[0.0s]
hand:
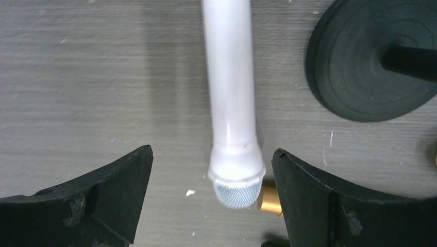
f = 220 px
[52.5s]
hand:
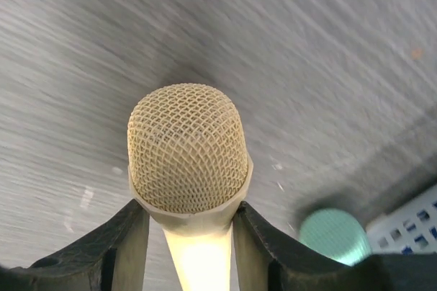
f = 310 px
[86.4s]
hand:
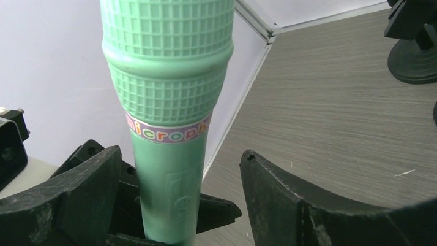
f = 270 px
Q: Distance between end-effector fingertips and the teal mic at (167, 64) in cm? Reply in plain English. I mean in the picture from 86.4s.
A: The gap between the jaw tips and the teal mic at (167, 64) is about 8 cm.
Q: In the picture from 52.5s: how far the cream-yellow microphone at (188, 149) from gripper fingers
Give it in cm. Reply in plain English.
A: The distance separating the cream-yellow microphone at (188, 149) from the fingertips is 5 cm.
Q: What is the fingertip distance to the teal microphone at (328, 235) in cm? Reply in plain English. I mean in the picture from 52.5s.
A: The teal microphone at (328, 235) sits 9 cm from the gripper's fingertips.
